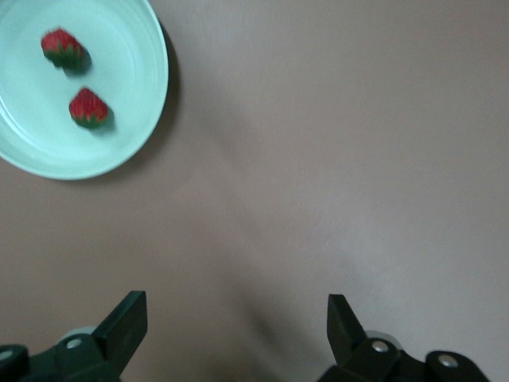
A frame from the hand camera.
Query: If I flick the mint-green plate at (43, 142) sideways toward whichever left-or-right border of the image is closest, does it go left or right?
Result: left
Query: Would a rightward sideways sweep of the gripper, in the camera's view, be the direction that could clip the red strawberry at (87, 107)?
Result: no
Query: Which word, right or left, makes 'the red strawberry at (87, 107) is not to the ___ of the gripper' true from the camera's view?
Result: right
